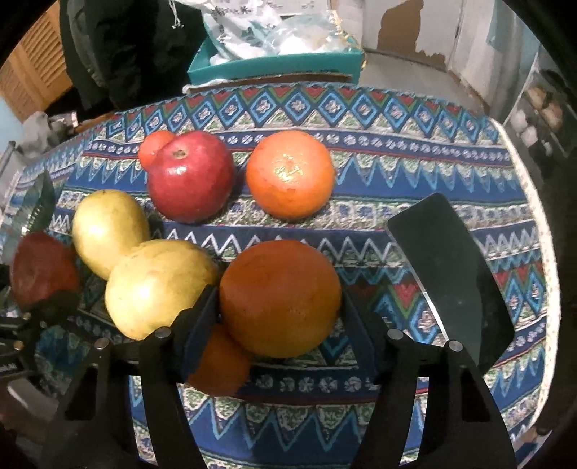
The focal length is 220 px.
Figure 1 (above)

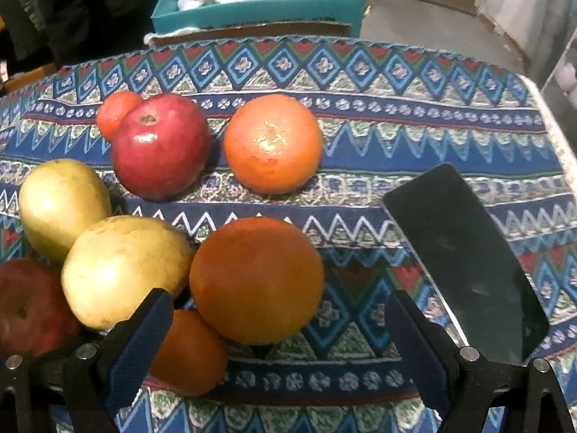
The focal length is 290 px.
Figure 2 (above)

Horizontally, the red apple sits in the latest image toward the left.
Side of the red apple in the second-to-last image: left.
